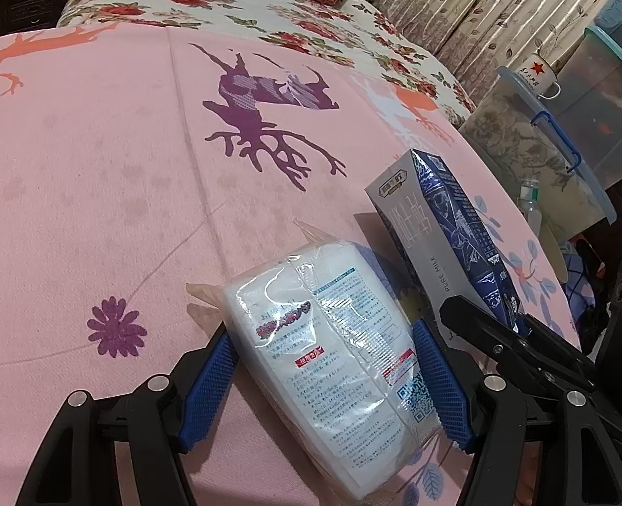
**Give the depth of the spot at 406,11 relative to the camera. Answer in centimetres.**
117.8

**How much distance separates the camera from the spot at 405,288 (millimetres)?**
199

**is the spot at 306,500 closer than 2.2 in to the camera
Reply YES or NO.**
NO

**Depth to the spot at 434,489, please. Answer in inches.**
5.0

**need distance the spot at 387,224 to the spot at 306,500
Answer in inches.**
6.4

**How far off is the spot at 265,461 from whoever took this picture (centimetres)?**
10.4

